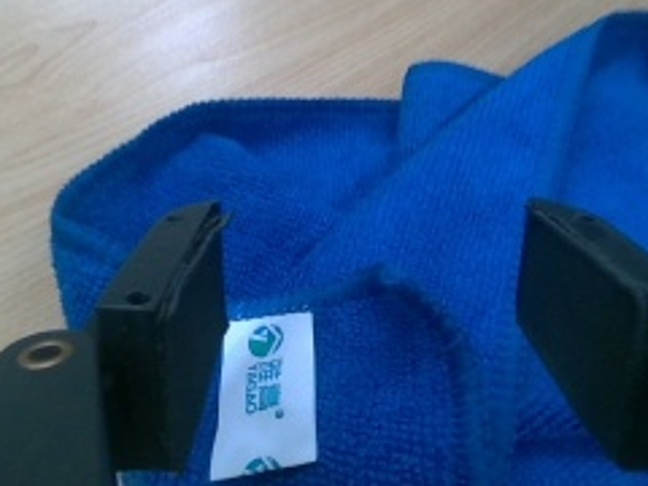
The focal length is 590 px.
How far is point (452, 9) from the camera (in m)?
0.257
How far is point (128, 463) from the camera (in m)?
0.071
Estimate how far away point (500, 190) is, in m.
0.146
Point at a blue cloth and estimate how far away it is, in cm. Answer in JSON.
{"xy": [417, 379], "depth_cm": 11.0}
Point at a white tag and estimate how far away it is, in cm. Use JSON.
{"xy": [268, 433], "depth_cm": 10.9}
